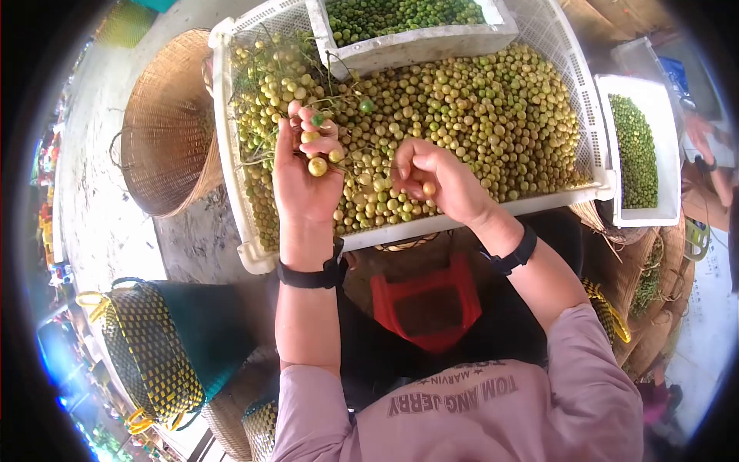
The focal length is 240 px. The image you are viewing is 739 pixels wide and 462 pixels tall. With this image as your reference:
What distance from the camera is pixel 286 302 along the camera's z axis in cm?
27.0

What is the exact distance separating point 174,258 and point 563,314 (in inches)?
68.56

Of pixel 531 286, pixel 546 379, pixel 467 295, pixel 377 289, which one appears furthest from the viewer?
pixel 377 289

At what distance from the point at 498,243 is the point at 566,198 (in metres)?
0.24

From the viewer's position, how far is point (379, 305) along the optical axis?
778mm

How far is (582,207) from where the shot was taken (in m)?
0.49

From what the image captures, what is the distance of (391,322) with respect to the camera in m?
0.68

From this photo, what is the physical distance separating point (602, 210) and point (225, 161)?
3.367 ft

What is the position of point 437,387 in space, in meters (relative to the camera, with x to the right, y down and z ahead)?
(0.060, 0.182, 0.249)

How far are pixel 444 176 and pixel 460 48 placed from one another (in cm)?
27.2

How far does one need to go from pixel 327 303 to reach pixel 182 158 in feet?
3.36

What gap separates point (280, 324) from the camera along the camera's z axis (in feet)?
0.93

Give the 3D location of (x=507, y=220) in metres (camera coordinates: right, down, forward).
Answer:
(0.142, -0.024, 0.257)

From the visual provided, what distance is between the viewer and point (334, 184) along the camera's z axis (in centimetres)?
24.4

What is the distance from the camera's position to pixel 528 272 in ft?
0.87

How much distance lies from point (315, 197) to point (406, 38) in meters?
0.26

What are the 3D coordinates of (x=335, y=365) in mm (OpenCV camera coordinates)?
(-84, 195, 328)

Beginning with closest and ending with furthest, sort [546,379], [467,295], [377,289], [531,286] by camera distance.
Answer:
[546,379]
[531,286]
[467,295]
[377,289]

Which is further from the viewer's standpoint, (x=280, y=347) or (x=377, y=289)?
(x=377, y=289)

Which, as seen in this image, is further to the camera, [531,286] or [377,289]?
[377,289]

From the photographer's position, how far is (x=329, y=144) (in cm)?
22.5

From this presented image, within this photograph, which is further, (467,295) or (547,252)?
(467,295)

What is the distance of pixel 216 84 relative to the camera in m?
0.31
